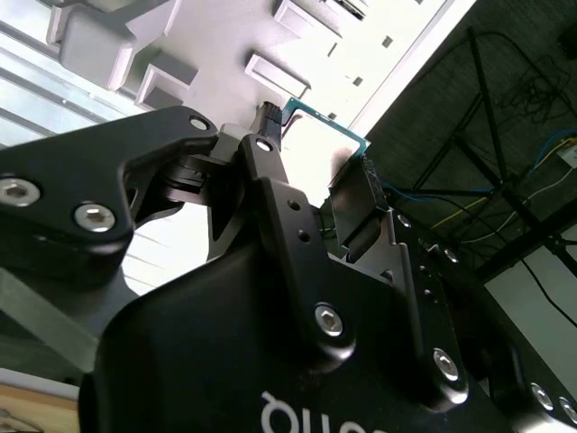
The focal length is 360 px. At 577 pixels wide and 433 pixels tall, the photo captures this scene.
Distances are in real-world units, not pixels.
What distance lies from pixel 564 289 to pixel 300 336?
1.388 m

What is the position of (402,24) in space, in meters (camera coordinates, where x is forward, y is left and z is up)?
(0.298, -0.098, 0.160)

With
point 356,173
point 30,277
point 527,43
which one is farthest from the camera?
point 527,43

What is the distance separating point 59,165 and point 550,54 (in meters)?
1.464

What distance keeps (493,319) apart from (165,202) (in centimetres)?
10.7

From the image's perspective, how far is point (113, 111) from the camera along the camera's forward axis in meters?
0.337

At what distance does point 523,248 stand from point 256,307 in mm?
1315

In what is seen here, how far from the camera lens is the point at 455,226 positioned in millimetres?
1516

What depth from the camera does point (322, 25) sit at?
0.283m

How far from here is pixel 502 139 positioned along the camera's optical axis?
4.235 feet

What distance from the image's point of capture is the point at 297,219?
0.089m

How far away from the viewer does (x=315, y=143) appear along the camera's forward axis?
0.158 m

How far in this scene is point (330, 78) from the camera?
1.039 ft

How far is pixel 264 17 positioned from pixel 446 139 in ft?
3.816

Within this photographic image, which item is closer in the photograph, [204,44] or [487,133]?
[204,44]

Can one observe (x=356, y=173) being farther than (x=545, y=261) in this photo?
No

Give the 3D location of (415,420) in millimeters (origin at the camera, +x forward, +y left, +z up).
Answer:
(70, -25, -41)

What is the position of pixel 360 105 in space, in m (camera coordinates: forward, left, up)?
(0.341, -0.070, 0.104)

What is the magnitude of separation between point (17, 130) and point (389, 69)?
0.359 m

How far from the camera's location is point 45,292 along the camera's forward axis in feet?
0.207

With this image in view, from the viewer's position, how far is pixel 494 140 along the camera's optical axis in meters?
1.011

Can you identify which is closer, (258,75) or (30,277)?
(30,277)

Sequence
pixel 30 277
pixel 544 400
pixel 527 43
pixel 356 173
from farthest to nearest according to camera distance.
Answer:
pixel 527 43
pixel 356 173
pixel 544 400
pixel 30 277
